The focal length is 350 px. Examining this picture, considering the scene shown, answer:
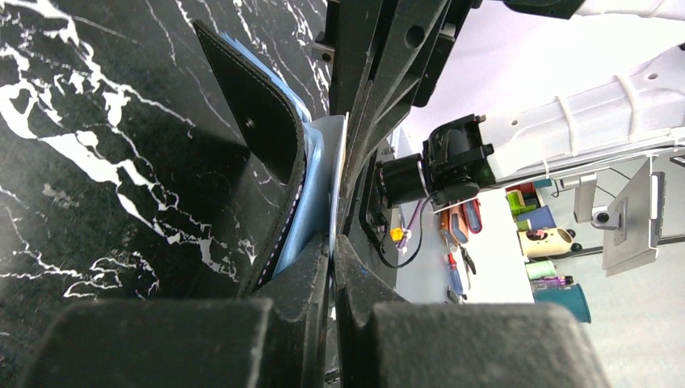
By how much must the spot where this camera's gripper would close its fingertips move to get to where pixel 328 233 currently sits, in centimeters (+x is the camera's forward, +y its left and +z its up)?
(-1.2, 0.1, 0.4)

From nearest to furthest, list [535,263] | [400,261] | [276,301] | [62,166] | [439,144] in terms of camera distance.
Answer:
1. [276,301]
2. [62,166]
3. [439,144]
4. [400,261]
5. [535,263]

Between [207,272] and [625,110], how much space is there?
40.2 centimetres

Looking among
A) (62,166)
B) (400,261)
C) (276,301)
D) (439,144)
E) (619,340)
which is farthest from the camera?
(619,340)

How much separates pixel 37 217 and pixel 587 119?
439mm

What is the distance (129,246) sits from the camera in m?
0.155

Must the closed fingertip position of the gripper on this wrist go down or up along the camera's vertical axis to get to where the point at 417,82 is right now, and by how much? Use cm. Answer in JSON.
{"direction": "up", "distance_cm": 8.3}

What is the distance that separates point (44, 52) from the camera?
141 millimetres

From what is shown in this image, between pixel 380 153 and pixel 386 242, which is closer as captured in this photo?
pixel 386 242

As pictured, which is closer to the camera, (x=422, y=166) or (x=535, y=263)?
(x=422, y=166)

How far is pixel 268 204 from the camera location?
0.255 m

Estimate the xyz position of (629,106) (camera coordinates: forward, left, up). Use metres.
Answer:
(0.334, -0.284, 0.088)

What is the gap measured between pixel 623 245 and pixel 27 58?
3.356ft

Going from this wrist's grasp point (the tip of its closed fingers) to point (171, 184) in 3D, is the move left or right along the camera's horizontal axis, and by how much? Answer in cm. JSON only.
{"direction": "left", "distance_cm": 8.4}

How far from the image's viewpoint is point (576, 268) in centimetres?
256.7

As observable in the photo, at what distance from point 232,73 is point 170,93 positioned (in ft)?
0.194

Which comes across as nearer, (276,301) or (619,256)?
(276,301)

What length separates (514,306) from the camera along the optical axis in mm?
33

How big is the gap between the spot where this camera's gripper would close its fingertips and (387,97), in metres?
0.071

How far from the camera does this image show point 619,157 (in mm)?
662

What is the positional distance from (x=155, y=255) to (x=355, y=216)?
260 mm

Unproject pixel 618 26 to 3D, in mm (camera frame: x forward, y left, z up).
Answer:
(551, -451, 273)

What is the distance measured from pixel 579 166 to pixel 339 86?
0.724 m

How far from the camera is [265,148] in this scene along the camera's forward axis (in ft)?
0.685

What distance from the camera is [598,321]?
2.309 m

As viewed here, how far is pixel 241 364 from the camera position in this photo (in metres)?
0.030

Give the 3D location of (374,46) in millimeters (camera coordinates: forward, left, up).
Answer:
(161, -18, 70)
